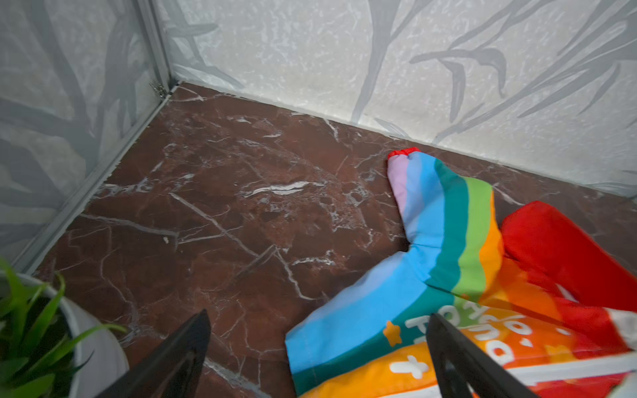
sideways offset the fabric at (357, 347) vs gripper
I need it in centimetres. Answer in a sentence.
Measured sideways from the fingers, the position of the fabric at (357, 347) is 4.4 centimetres to the right.

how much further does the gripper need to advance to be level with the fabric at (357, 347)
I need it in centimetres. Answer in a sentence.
In the pointing direction, the distance still to close between the jaws and the fabric at (357, 347) is 8.2 centimetres.

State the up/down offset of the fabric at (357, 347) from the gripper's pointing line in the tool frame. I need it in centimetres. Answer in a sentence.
The up/down move of the end effector in its own frame that lines it up with the fabric at (357, 347) is 14.9 centimetres down.

